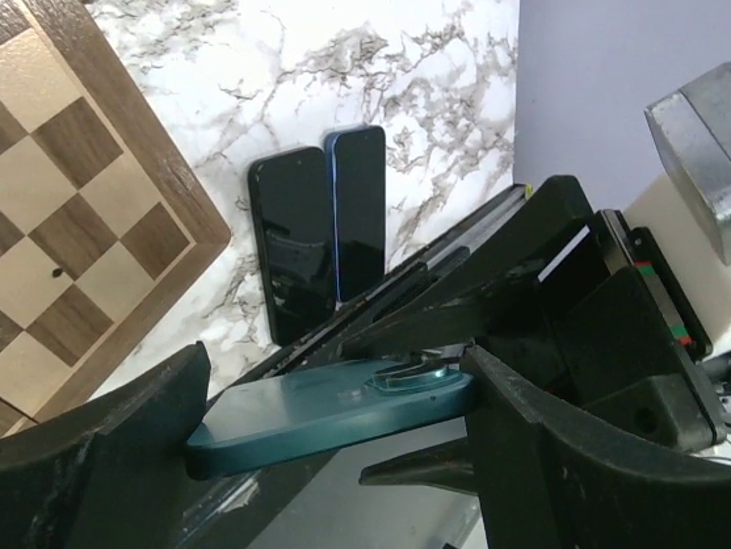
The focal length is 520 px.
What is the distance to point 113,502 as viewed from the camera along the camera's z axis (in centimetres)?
8.6

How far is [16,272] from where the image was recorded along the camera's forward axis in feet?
0.723

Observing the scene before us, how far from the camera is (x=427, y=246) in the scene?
58.2 centimetres

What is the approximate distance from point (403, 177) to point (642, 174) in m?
0.373

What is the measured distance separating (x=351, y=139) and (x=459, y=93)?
0.689 feet

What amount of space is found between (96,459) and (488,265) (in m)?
0.156

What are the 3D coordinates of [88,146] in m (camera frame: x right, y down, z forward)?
(-0.128, -0.059, 0.236)

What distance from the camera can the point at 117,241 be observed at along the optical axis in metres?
0.256

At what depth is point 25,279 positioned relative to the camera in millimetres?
224

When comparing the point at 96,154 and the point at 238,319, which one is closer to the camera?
the point at 96,154

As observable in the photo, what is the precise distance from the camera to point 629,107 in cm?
65.6

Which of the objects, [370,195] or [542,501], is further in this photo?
[370,195]

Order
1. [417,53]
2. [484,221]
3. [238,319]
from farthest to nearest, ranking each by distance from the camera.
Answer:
[484,221] > [417,53] > [238,319]

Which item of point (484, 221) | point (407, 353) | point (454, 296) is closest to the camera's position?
point (454, 296)

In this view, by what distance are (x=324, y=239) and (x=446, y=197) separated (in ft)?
0.733

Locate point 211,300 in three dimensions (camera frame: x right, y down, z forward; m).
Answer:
(-0.103, 0.017, 0.344)

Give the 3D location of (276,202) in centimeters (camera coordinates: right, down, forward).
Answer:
(-6.3, -5.0, 36.3)

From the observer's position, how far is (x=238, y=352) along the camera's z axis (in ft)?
1.223

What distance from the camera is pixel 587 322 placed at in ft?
0.615

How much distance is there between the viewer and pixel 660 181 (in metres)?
0.170

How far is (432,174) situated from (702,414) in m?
0.430

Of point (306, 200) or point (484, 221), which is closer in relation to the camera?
point (306, 200)

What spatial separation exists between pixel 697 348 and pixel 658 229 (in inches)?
1.62
